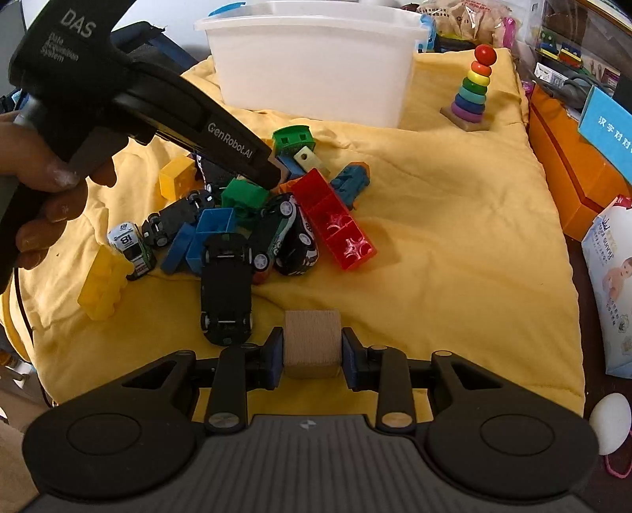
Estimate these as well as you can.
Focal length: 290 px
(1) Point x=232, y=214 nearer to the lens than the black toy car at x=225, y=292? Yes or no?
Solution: No
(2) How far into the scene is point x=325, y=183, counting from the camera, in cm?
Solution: 19.4 cm or so.
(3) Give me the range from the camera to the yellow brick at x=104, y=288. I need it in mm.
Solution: Looks like 167 mm.
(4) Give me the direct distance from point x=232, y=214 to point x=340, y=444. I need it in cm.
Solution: Around 17.5 cm.
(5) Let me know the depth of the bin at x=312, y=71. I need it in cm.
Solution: Approximately 26.6 cm.
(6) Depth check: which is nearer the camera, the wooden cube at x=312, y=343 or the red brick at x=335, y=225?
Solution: That would be the wooden cube.
